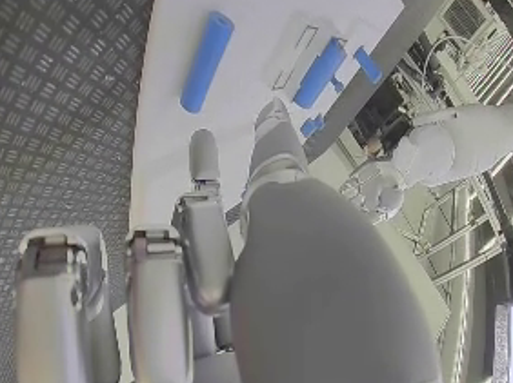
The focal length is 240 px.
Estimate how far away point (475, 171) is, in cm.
34.7
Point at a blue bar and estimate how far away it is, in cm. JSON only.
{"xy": [219, 28], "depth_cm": 11.3}
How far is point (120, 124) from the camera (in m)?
0.14
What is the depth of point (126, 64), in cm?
10.9
